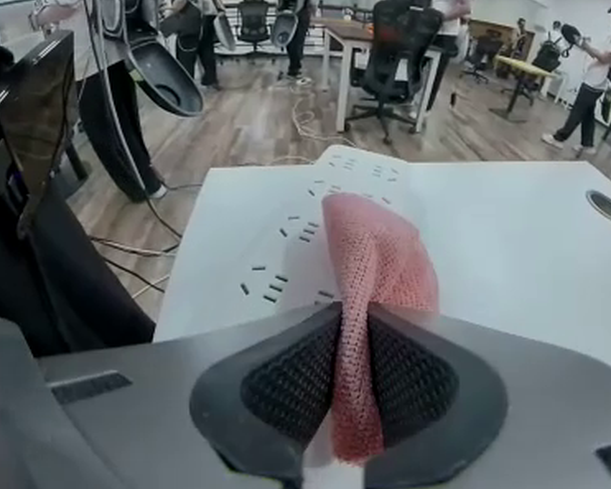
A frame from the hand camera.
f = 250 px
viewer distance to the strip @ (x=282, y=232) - 17.3 cm.
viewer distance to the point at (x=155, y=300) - 103.8 cm.
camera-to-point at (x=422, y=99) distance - 167.1 cm.
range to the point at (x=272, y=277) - 15.3 cm.
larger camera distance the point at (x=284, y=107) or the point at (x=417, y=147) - The point at (x=284, y=107).
